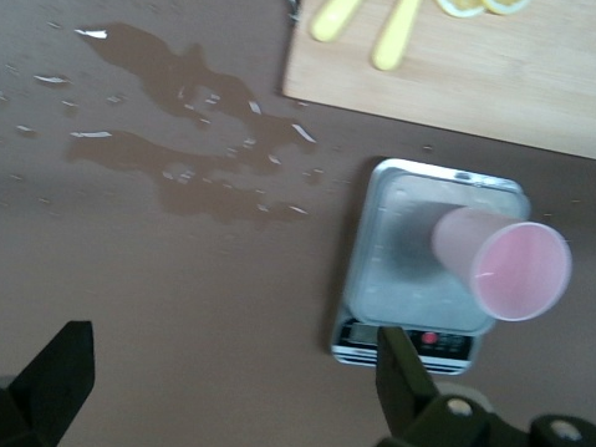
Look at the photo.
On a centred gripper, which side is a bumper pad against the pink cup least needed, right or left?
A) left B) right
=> A
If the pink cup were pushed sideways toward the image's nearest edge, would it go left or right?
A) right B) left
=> A
